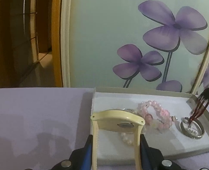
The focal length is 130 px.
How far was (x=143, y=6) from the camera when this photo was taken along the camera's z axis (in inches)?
21.10

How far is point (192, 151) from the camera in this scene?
0.172 meters

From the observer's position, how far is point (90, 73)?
2.338 feet

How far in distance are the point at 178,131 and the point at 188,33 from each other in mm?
606

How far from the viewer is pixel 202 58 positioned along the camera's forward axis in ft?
2.164

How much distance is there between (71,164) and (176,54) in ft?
2.495

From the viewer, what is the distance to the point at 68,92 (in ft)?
1.128

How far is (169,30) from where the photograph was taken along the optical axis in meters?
0.593

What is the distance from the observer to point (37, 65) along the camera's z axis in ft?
8.182

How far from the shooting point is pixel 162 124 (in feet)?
0.842

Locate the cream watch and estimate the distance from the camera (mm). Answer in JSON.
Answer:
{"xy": [117, 124], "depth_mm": 113}

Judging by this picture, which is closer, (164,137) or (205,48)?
(164,137)

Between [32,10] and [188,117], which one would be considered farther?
[32,10]

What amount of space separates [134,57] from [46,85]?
156.4 centimetres

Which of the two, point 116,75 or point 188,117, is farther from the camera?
point 116,75

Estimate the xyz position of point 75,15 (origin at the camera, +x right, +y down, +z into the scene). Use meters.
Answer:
(-0.141, -0.330, 0.552)

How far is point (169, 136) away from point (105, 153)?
136mm

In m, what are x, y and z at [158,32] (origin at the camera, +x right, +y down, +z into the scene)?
(0.260, -0.278, 0.600)
